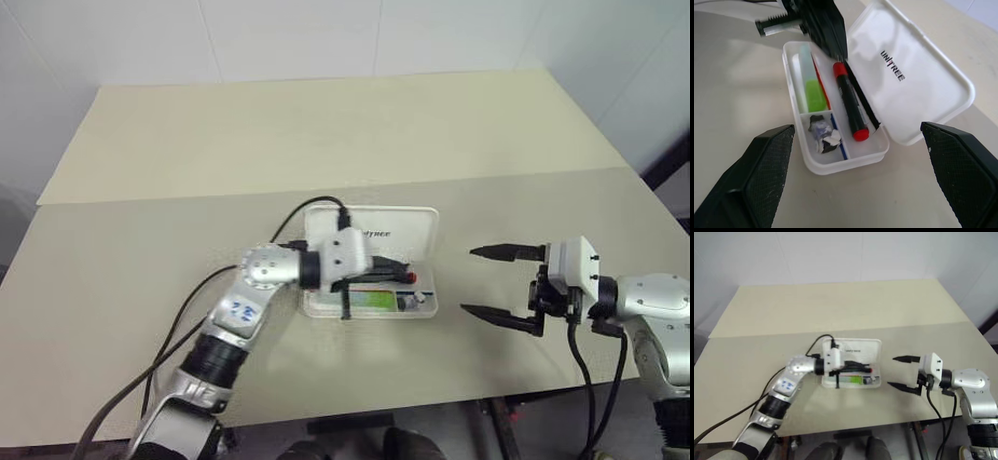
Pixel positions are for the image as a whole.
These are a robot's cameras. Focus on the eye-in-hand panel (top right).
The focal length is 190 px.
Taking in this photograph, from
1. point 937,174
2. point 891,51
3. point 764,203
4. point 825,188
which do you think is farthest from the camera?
point 891,51

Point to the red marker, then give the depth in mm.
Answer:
(850, 101), 205 mm

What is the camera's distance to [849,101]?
20.5 centimetres

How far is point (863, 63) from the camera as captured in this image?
23.5 cm

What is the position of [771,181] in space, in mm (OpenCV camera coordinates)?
(-27, 26, 71)

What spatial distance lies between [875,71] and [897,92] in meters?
0.041

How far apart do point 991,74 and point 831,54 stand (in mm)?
395

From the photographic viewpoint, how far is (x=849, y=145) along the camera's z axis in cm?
19.5

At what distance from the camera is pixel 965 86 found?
15.4cm

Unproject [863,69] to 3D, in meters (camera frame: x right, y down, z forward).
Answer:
(0.026, -0.055, 0.233)

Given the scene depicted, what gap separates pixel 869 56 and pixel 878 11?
0.061 m

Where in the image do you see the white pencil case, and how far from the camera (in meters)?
(813, 163), 0.157 meters

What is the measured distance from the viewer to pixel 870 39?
0.776ft

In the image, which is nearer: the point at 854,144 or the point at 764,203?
the point at 764,203

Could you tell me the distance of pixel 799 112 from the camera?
189mm

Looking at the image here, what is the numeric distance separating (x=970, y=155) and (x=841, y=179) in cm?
12.5

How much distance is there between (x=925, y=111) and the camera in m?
0.172

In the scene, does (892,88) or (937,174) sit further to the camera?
(892,88)

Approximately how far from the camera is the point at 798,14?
0.612ft
